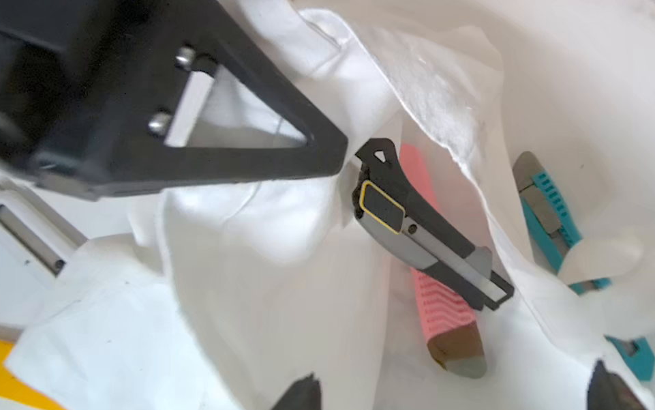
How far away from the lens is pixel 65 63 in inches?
5.40

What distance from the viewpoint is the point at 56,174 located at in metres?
0.150

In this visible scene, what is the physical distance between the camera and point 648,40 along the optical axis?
1.117 ft

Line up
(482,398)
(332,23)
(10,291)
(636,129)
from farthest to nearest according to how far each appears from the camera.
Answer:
(10,291) > (636,129) > (482,398) > (332,23)

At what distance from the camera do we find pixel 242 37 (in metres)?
0.162

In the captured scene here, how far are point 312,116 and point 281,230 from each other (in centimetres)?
5.0

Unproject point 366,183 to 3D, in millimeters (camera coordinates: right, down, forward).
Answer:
(20, -10, 216)

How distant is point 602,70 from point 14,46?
1.243 ft

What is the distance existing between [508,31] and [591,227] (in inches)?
7.06

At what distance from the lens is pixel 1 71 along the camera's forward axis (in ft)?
0.428

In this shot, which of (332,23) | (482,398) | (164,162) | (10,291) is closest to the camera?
(164,162)

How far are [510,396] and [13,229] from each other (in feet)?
1.188

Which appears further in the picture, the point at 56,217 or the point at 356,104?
the point at 56,217

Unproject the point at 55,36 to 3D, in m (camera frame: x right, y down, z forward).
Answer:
(-0.065, -0.040, 0.132)

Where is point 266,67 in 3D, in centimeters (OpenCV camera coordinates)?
(-2.0, -4.5, 16.6)

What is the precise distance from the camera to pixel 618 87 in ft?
1.094

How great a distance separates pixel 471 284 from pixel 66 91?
0.187 m

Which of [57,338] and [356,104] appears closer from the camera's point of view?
[356,104]

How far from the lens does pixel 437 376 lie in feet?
0.981

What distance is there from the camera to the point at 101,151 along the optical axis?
0.486ft

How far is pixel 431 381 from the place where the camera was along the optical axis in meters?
0.299
